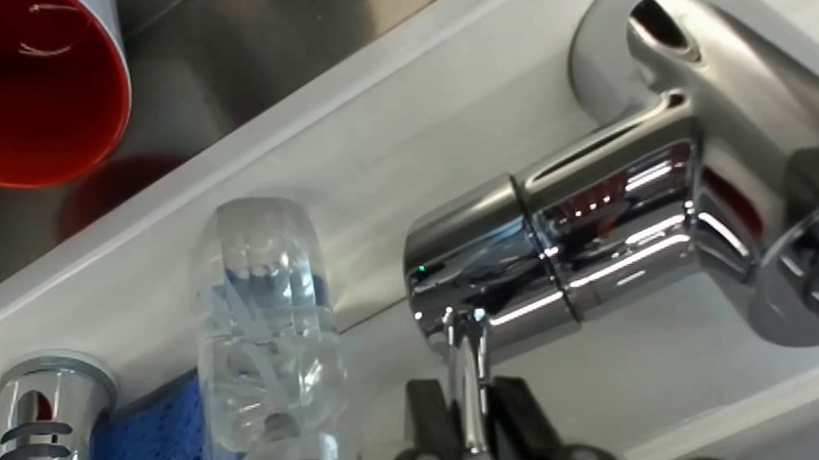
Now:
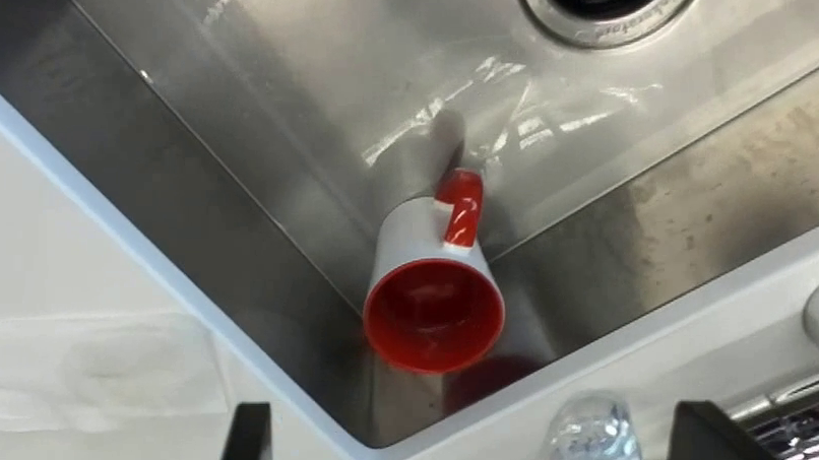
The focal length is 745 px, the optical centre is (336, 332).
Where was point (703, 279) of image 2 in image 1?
[426, 0]
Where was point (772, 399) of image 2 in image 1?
[518, 183]
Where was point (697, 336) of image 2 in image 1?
[413, 93]
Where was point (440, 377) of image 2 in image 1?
[49, 192]
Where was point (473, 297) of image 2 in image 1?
[92, 58]
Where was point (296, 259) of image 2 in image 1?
out of view
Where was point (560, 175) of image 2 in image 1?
out of view
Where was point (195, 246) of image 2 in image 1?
out of view
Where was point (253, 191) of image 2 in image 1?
out of view
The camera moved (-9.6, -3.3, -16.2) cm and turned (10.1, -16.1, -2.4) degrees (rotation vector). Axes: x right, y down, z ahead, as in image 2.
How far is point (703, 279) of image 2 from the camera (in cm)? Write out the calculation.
In image 1: (426, 0)
Lens distortion: small
With the camera's turn undone = (426, 0) rotated by (-10.1, 16.1, 2.4) degrees = (651, 137)
Disparity in y = 137 - 279 = -142 px
Pixels from centre = 137 - 332 = -195 px
Depth = (focal length * move down - pixels from centre * move ahead) / disparity = (745 * (-3.3) - (-195) * (-16.2)) / (-142) = (-2458.5 - 3159) / (-142) = -5617.5 / (-142) = 39.6 cm
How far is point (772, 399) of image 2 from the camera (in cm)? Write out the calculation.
In image 1: (518, 183)
Lens distortion: small
With the camera's turn undone = (518, 183) rotated by (-10.1, 16.1, 2.4) degrees = (761, 321)
Disparity in y = 321 - 399 = -78 px
Pixels from centre = 321 - 332 = -11 px
Depth = (focal length * move down - pixels from centre * move ahead) / disparity = (745 * (-3.3) - (-11) * (-16.2)) / (-78) = (-2458.5 - 178.2) / (-78) = -2636.7 / (-78) = 33.8 cm
